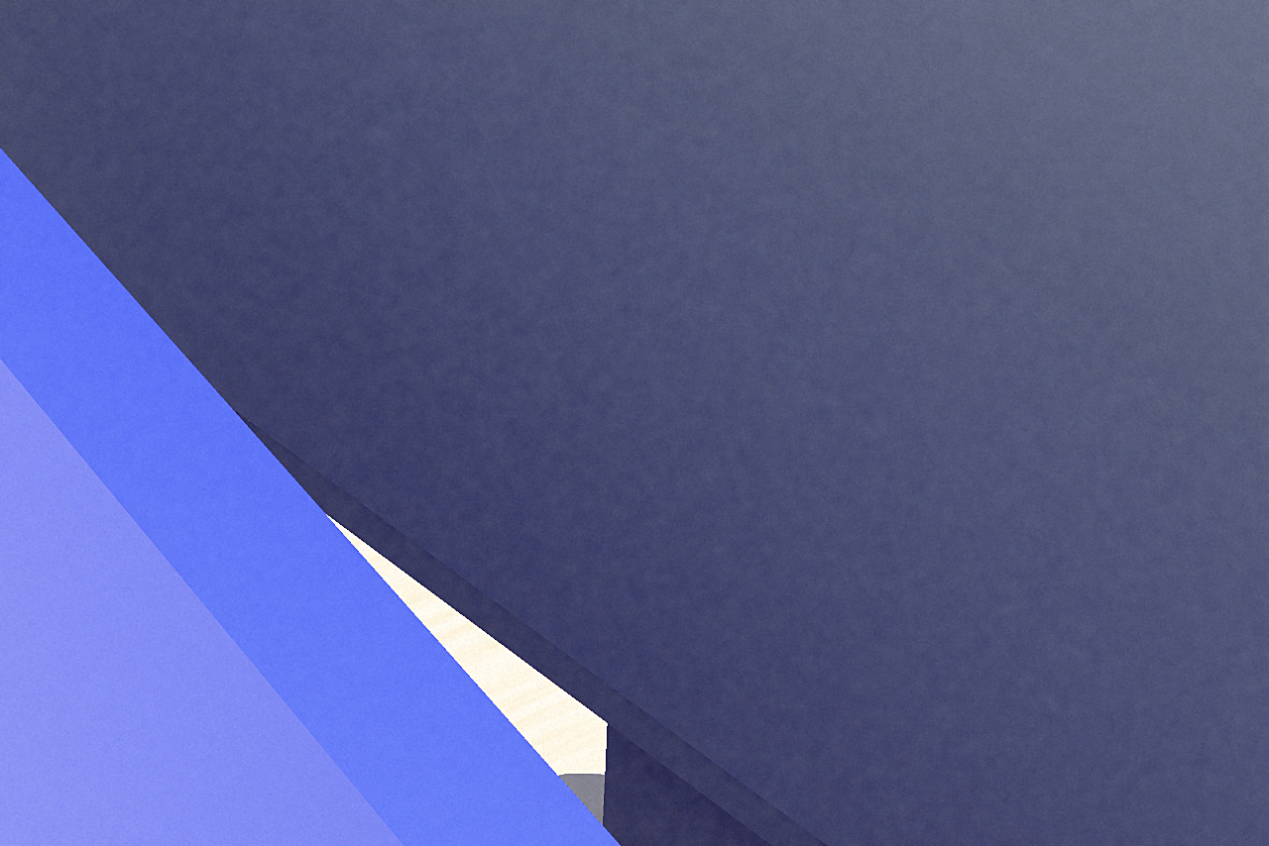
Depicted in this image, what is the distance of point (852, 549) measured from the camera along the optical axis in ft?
1.94

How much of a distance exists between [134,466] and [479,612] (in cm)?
26.7

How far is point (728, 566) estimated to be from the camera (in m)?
0.62

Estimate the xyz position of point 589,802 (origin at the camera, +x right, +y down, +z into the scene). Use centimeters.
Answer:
(-1.1, 9.1, 84.2)

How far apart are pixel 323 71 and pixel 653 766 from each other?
152mm

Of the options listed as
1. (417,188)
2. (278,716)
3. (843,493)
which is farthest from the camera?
(417,188)

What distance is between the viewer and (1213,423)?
20.23 inches

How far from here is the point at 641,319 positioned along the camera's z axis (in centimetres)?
60.6

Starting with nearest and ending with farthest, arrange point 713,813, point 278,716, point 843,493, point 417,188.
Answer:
point 278,716 < point 843,493 < point 417,188 < point 713,813

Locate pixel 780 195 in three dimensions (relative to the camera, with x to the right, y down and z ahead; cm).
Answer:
(2.3, -3.6, 56.3)

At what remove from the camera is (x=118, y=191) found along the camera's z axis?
0.72 m

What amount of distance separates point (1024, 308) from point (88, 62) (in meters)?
0.25

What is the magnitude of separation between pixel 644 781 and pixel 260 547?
285 millimetres

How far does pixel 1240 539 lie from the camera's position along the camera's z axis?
52.1cm

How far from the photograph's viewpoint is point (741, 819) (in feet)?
2.15

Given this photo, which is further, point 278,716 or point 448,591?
point 448,591

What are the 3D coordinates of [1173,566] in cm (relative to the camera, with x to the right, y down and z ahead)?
(8.2, 2.2, 53.5)

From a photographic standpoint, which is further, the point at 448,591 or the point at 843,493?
the point at 448,591

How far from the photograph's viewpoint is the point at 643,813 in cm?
69.9

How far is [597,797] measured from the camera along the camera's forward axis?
844mm

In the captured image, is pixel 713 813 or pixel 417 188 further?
pixel 713 813

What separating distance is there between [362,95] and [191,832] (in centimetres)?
22.3

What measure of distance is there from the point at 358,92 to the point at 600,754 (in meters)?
0.27
